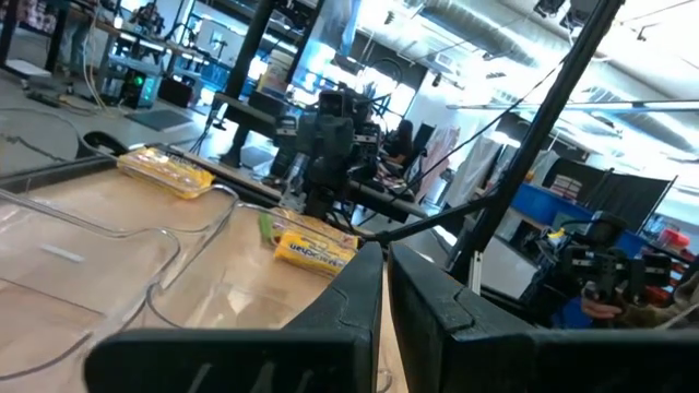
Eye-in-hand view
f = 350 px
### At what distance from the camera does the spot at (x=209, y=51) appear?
That's 4.531 meters.

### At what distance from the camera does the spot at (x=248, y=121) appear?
That's 1.151 meters.

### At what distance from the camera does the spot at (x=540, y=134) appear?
That's 0.726 meters.

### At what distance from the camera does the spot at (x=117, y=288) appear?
That's 0.342 meters.

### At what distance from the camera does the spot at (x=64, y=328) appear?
That's 0.277 meters.

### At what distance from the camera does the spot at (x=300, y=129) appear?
That's 0.588 meters.

